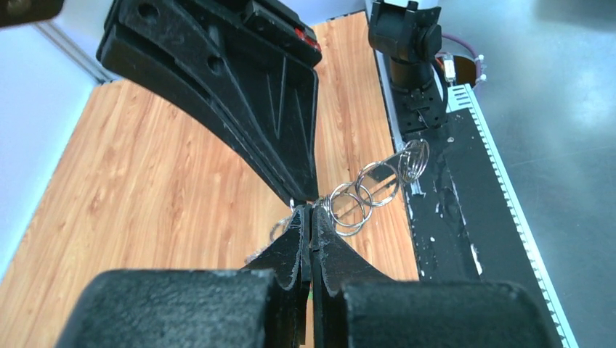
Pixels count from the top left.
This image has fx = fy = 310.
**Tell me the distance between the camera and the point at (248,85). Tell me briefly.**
Looks like 16.0 cm.

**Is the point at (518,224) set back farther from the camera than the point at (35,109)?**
nope

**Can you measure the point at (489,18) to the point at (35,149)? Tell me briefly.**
Just about 93.6 cm.

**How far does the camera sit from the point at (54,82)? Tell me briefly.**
Around 72.8 cm.

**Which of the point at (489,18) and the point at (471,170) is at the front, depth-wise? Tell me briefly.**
The point at (471,170).

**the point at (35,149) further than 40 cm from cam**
yep

